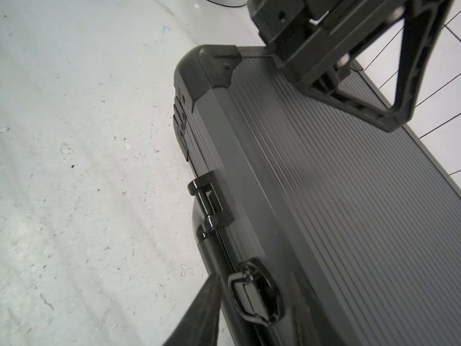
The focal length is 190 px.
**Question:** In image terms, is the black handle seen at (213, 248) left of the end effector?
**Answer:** Yes.

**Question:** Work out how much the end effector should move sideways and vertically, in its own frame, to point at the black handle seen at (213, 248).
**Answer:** Left by 0.04 metres; down by 0.03 metres.

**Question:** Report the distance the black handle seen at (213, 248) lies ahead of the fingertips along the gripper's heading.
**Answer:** 0.05 metres.

